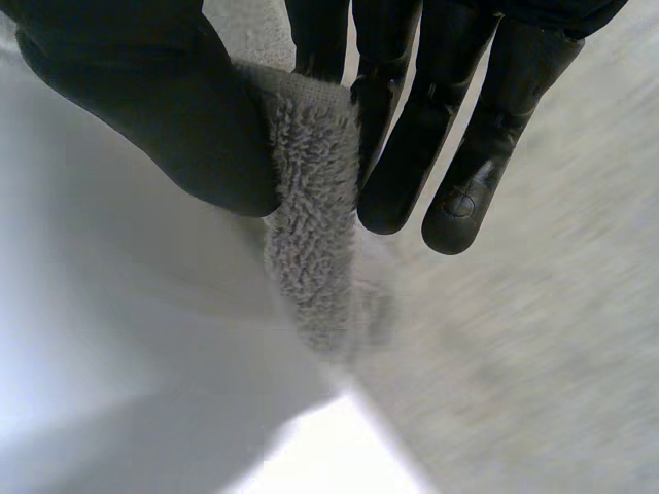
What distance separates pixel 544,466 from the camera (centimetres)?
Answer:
Looks like 49.8 cm.
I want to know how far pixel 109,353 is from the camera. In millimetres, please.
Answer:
341 mm or so.
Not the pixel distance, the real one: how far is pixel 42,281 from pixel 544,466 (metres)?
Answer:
Straight line: 0.586 m.
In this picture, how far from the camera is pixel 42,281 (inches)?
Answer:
The depth is 13.2 in.
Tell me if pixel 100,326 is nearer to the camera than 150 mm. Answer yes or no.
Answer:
no
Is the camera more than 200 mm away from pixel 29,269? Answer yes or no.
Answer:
yes
